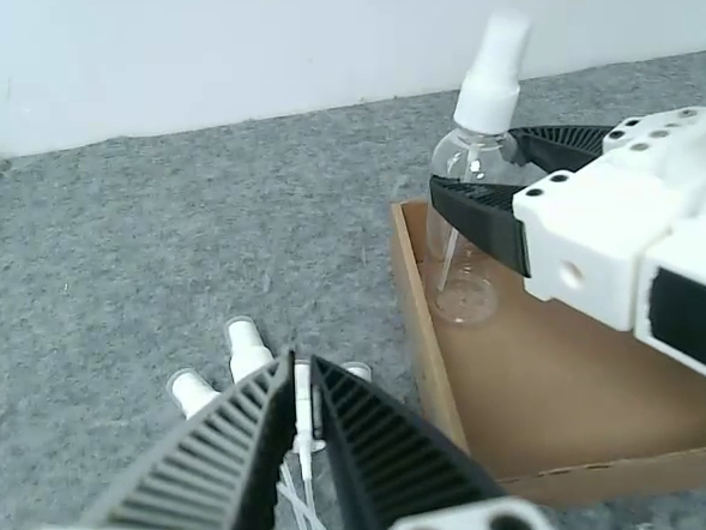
For the spot at pixel 191,392 and the bottle at pixel 466,294, whose distance to the camera is larger? -> My answer is the bottle at pixel 466,294.
Find the distance between the box floor at pixel 548,383 and the camera. -> Approximately 291 mm.
Please verify whether the lens is less than 300 mm from the spot at pixel 8,256. Yes or no? -> No.
Next, the distance between the spot at pixel 8,256 and the bottle at pixel 466,294. -> I get 320 mm.
Estimate the true distance between the box floor at pixel 548,383 and the spot at pixel 158,40. -> Roughly 380 mm.
How far do you reckon the spot at pixel 350,154 is from the spot at pixel 453,378? -> 223 mm or so.
How much distance separates the camera from the spot at pixel 158,40? -> 432 mm, roughly.
